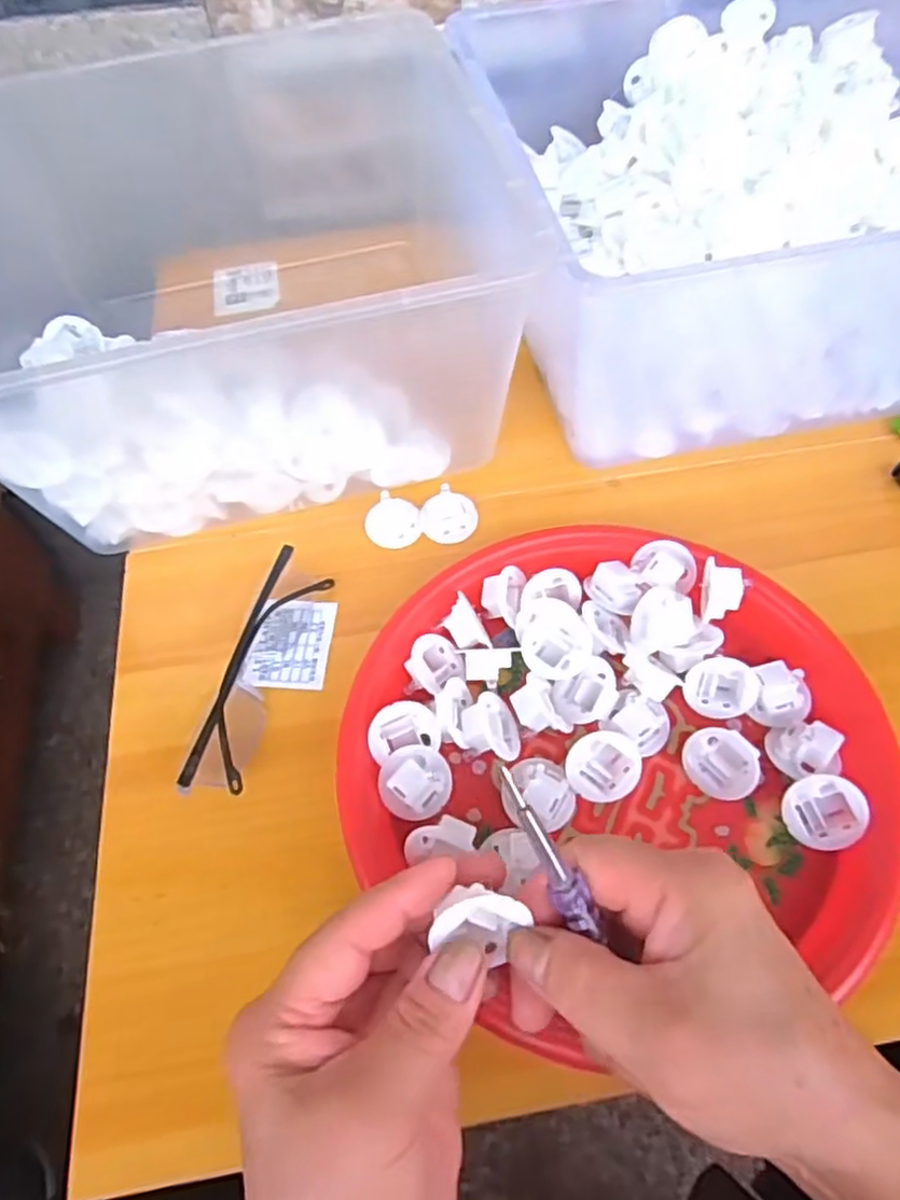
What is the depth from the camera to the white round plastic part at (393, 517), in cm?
42.1
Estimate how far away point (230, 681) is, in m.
0.353
